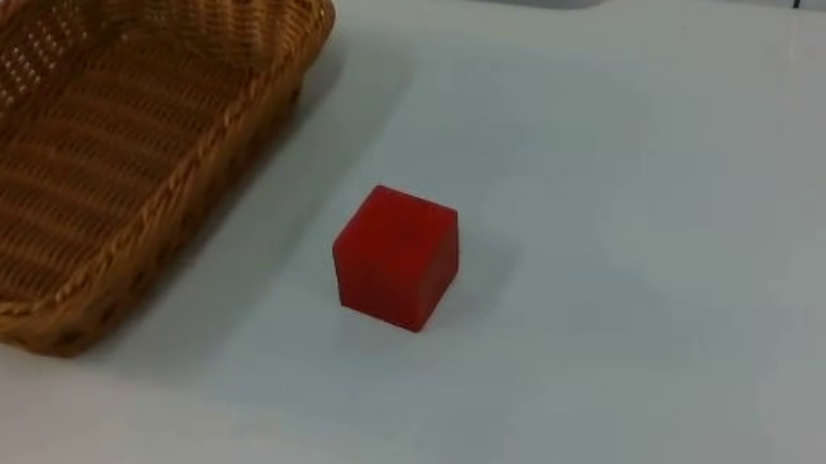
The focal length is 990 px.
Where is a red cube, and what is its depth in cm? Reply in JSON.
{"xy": [395, 256], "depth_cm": 49.6}
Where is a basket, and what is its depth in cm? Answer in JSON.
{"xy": [17, 316], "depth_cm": 45.6}
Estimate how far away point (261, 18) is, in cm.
62.8
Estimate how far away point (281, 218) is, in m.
0.580
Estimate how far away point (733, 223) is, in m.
0.569
